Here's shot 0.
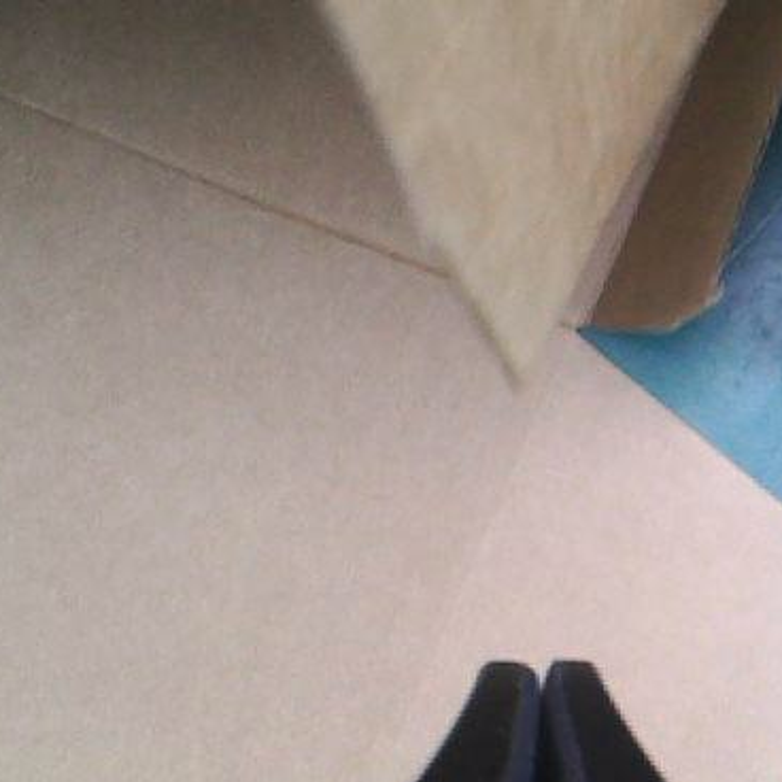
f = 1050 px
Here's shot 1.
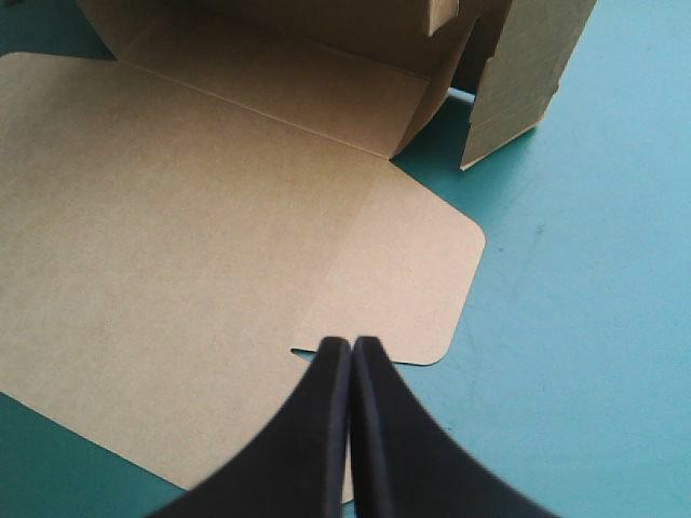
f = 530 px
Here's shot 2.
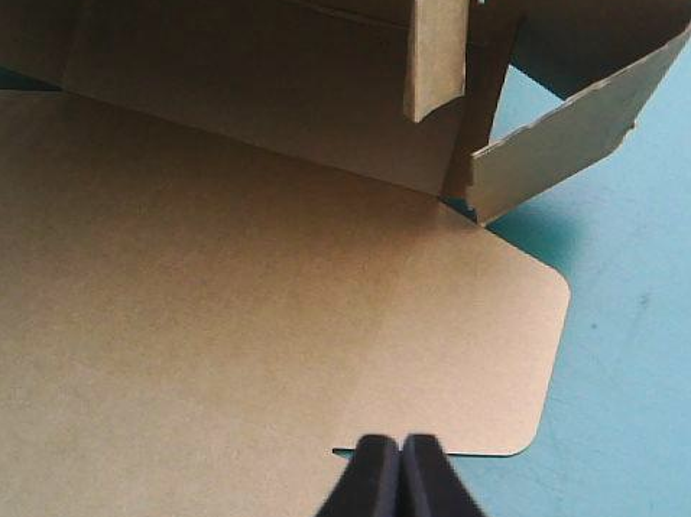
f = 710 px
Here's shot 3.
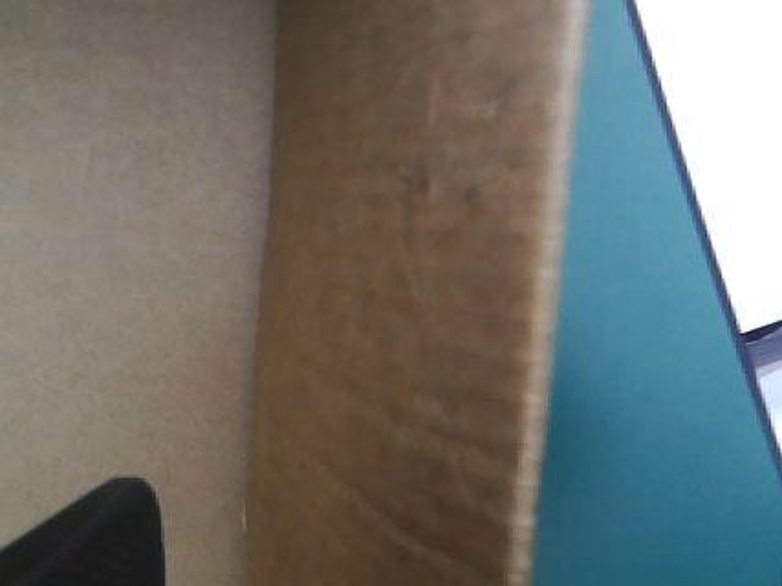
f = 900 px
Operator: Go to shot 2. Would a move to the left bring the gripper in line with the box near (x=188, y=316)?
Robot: yes
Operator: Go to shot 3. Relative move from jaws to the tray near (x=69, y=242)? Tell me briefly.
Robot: Roughly 0.087 m left, 0.018 m up and 0.084 m forward.
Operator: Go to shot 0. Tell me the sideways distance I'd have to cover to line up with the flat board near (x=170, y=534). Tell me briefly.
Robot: 0.104 m left.
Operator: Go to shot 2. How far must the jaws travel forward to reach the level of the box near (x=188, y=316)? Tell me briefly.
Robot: Around 0.277 m forward.
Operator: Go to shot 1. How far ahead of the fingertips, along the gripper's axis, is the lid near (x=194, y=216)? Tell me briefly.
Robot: That'd be 0.290 m.
